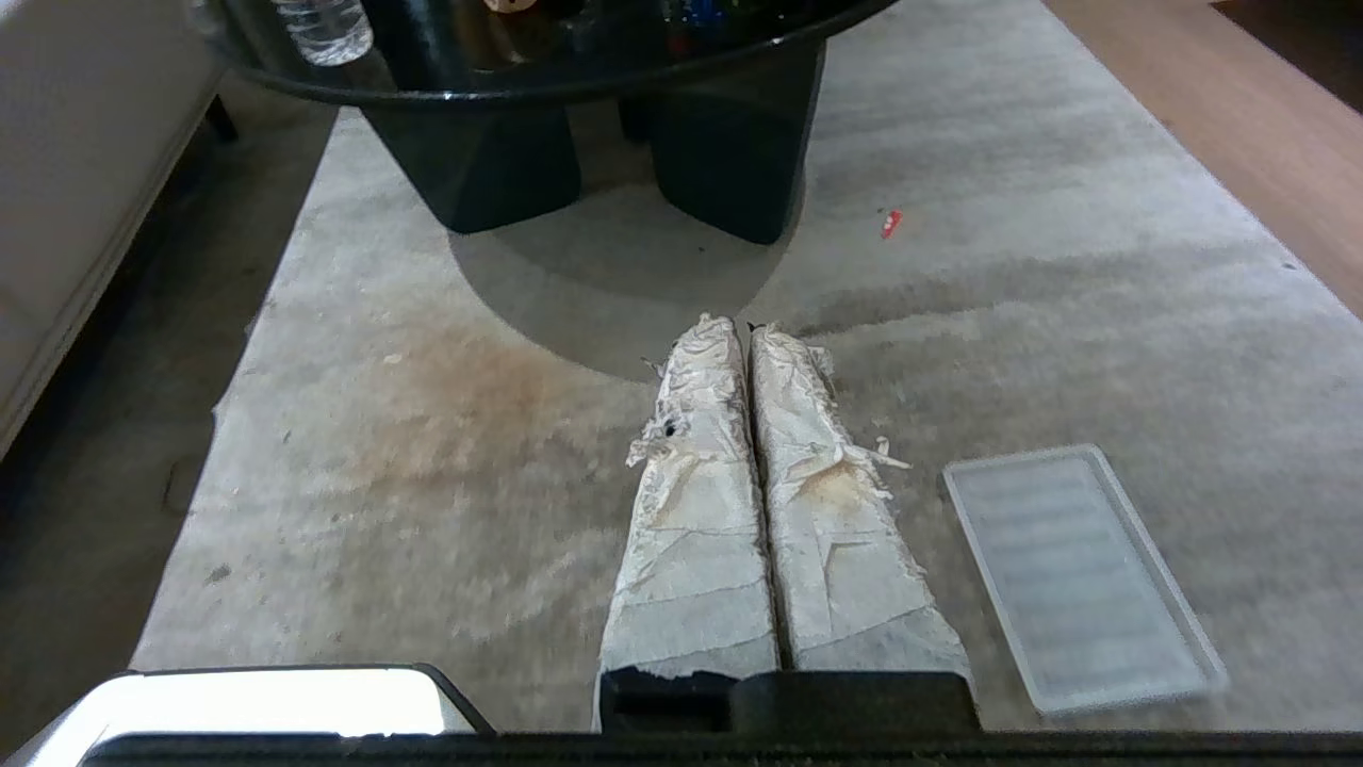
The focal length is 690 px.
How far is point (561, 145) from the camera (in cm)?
106.9
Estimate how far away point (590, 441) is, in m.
0.870
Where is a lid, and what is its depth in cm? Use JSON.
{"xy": [1076, 576], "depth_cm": 70.8}
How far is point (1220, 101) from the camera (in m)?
1.195
